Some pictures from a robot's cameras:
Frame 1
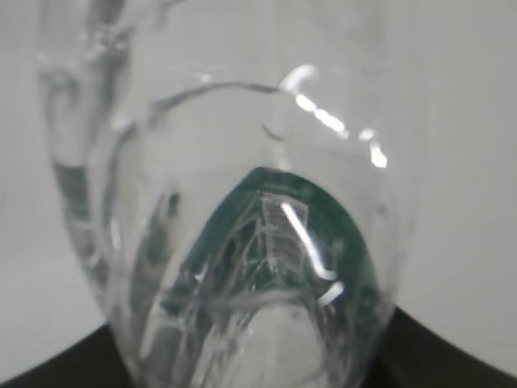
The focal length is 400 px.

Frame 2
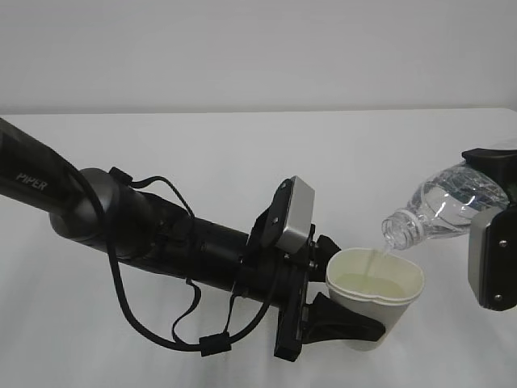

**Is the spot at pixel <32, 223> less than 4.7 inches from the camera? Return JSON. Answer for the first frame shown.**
{"value": false}

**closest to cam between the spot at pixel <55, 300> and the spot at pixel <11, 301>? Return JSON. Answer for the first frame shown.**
{"value": "spot at pixel <11, 301>"}

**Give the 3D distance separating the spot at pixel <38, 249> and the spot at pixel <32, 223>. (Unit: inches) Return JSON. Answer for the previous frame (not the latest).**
{"value_in": 0.8}

